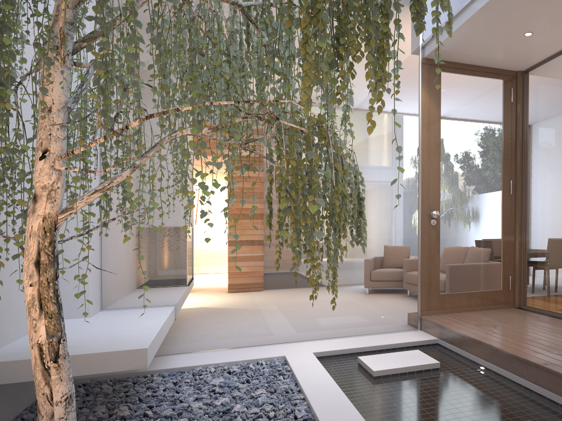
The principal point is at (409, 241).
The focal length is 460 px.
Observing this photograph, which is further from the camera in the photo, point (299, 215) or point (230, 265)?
point (230, 265)

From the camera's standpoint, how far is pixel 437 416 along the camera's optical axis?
2472 millimetres

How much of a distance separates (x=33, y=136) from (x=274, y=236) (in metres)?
2.09

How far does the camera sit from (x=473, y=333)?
3654mm

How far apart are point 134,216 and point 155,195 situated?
1.94 meters

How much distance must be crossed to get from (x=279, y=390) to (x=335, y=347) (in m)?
0.98

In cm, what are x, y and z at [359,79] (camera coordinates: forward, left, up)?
(416, 49, 146)

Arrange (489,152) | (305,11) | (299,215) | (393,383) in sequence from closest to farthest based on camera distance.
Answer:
(305,11) < (299,215) < (393,383) < (489,152)

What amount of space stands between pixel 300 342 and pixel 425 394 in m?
1.59

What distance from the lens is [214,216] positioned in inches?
147

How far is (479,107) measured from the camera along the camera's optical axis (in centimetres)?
463

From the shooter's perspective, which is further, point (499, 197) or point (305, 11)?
point (499, 197)

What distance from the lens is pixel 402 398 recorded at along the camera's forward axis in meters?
2.74

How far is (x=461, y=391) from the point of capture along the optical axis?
112 inches

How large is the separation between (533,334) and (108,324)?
2.94 meters

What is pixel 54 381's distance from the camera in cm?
141

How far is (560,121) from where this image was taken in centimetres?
427

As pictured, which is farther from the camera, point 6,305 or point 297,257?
point 6,305

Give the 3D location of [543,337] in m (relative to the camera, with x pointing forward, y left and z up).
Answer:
(3.47, -1.01, -0.72)

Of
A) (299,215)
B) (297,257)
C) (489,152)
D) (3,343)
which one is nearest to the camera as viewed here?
(297,257)

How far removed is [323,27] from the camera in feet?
4.06

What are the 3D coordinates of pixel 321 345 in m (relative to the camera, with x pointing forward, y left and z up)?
(3.89, 0.73, -0.87)

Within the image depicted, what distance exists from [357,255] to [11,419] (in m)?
2.51
